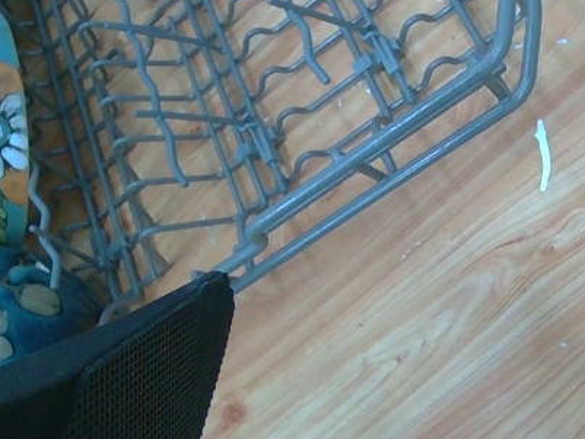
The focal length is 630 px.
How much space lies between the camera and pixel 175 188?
0.397m

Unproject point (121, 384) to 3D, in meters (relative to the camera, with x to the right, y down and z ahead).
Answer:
(-0.025, 0.025, 0.103)

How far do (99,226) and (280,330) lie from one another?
5.97 inches

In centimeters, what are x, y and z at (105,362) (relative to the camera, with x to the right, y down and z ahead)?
(-2.6, 2.1, 9.9)

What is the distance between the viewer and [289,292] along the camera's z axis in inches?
13.31

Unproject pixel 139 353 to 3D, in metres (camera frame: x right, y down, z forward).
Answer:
(-0.024, 0.022, 0.108)

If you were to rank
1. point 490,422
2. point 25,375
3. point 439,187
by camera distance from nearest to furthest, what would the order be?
point 25,375 → point 490,422 → point 439,187

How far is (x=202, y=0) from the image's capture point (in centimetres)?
41.1

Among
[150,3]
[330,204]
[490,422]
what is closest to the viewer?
[490,422]

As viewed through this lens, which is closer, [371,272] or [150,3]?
[371,272]

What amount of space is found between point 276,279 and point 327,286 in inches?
1.26

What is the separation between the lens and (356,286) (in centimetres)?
31.6

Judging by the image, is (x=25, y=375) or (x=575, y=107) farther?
(x=575, y=107)

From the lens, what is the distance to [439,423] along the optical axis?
27.9 cm

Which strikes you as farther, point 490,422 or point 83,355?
point 490,422

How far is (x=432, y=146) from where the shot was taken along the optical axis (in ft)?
0.999

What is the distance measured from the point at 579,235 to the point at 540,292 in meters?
0.030

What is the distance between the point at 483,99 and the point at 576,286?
100 millimetres

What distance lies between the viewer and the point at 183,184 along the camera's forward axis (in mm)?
369

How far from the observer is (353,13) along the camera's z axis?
0.346 meters

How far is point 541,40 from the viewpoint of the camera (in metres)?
0.281

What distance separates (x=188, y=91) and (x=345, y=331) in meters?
0.185

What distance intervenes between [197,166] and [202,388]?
0.265 metres
